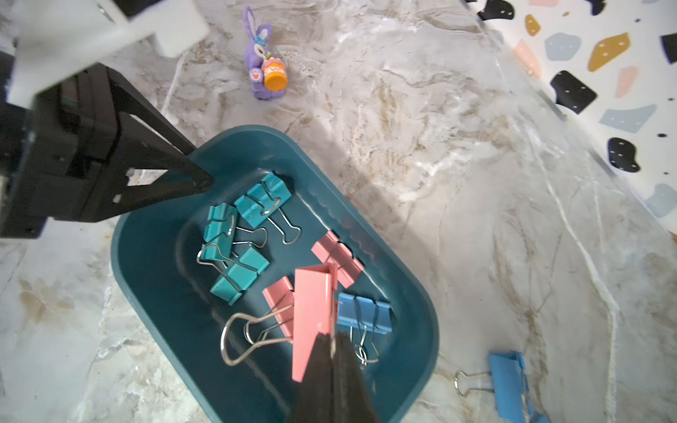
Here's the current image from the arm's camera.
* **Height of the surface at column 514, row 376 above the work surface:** 20 mm
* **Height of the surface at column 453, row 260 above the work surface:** 0 mm
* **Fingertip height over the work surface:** 150 mm
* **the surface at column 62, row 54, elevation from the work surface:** 160 mm
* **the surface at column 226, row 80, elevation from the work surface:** 0 mm
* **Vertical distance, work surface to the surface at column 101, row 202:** 110 mm
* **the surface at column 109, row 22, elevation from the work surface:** 164 mm
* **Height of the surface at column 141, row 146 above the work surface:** 124 mm
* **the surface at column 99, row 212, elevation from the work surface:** 106 mm
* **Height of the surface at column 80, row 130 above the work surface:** 147 mm
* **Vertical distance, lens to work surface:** 254 mm
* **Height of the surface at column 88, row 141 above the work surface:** 142 mm
